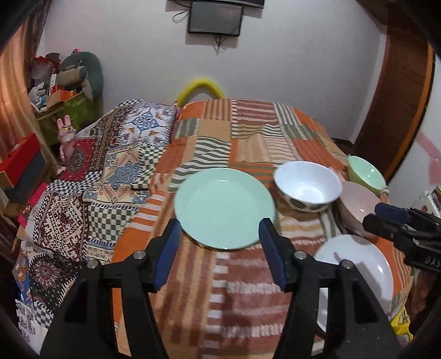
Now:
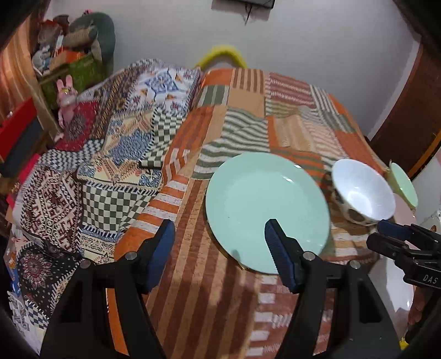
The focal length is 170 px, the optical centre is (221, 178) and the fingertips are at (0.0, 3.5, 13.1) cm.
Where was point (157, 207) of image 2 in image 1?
[143, 212]
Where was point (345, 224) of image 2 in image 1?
[293, 213]
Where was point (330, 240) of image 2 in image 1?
[276, 226]
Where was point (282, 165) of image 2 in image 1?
[233, 175]
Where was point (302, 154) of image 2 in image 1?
[255, 164]
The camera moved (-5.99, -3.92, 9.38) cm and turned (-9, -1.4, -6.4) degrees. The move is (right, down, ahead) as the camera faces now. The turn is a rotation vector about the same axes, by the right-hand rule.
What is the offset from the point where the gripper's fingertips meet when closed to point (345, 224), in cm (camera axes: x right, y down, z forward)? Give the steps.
Match in image 1: (293, 213)
Lens distortion: too large to triangulate
Estimated depth ≈ 21.2 cm
Right of the camera ≈ 20.2 cm
Down from the camera ≈ 7.5 cm
Offset = (right, down, depth) − fingertips = (20.2, 7.5, 21.2) − (0.0, 3.5, 13.1) = (20.2, 4.0, 8.1) cm
If I closed now, would that point be between the fingertips? no
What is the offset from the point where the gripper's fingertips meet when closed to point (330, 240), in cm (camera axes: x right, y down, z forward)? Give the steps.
Match in image 1: (276, 226)
Lens distortion: too large to triangulate
Estimated depth ≈ 19.8 cm
Right of the camera ≈ 16.0 cm
Down from the camera ≈ 9.1 cm
Offset = (right, down, depth) − fingertips = (16.0, 9.1, 19.8) − (0.0, 3.5, 13.1) = (16.0, 5.6, 6.7) cm
If I closed now, would that point be between the fingertips? no
